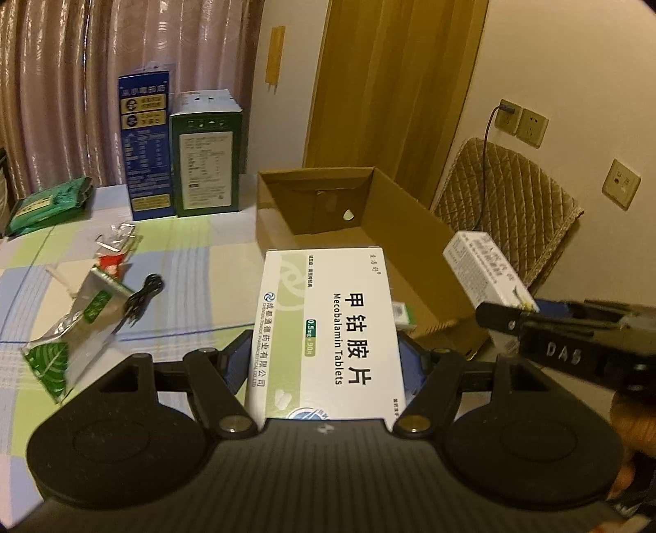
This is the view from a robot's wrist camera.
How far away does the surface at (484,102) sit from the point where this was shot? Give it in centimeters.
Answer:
About 75.1cm.
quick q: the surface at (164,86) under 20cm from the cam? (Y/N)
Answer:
N.
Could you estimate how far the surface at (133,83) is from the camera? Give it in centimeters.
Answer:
I'd say 35.6cm.
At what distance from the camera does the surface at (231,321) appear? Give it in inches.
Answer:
Roughly 15.2in.
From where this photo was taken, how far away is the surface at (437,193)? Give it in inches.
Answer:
That's 40.1in.
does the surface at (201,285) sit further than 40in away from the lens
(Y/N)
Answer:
N.
